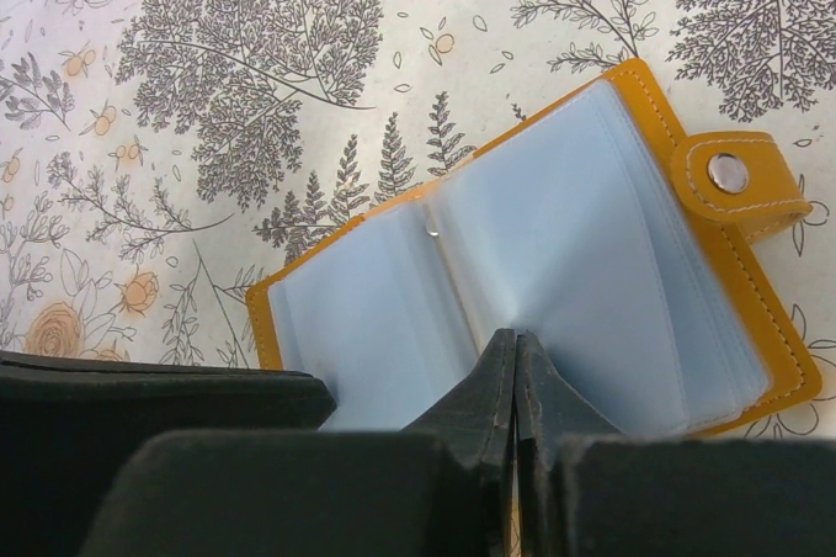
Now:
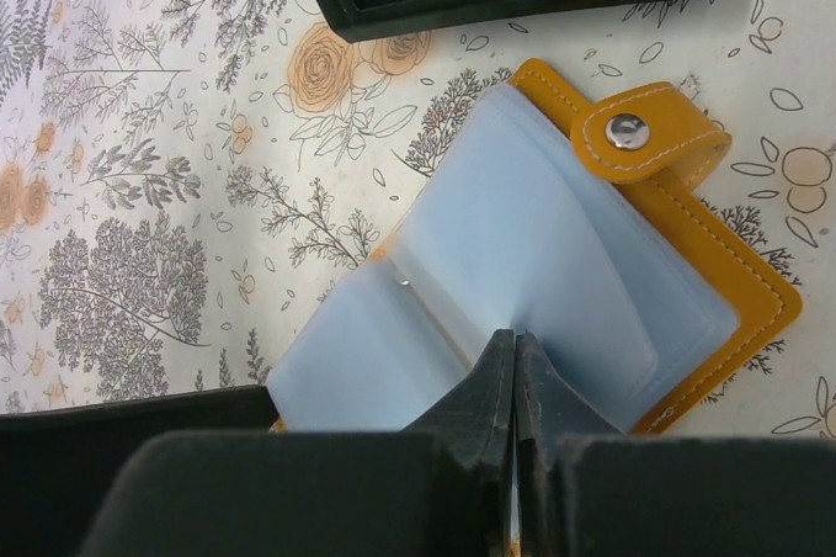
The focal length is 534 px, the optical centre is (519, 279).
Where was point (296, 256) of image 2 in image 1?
[521, 16]
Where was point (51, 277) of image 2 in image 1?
[140, 29]
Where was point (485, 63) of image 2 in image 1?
out of view
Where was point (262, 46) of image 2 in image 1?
out of view
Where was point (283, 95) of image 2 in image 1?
out of view
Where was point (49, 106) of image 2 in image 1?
out of view
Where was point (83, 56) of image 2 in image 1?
out of view
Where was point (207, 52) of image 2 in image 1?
out of view
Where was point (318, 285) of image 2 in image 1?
[550, 47]
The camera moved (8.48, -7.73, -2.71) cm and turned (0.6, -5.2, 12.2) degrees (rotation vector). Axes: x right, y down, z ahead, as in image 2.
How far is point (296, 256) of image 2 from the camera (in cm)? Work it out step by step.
Same point in image 1: (521, 16)
Lens distortion: small
Corrected for the turn = (521, 16) rotated by (-0.6, 5.2, -12.2) degrees = (514, 23)
Disparity in y = 23 - 256 = -233 px
Pixels from centre = 23 - 279 = -256 px
Depth = (focal length * move down - pixels from centre * move ahead) / disparity = (534 * (-7.73) - (-256) * (-2.71)) / (-233) = (-4127.82 - 693.76) / (-233) = -4821.58 / (-233) = 20.7 cm
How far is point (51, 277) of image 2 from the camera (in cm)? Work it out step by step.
Same point in image 1: (140, 29)
Lens distortion: small
Corrected for the turn = (140, 29) rotated by (-0.6, 5.2, -12.2) degrees = (170, 126)
Disparity in y = 126 - 277 = -151 px
Pixels from centre = 126 - 279 = -153 px
Depth = (focal length * move down - pixels from centre * move ahead) / disparity = (534 * (-7.73) - (-153) * (-2.71)) / (-151) = (-4127.82 - 414.63) / (-151) = -4542.45 / (-151) = 30.1 cm
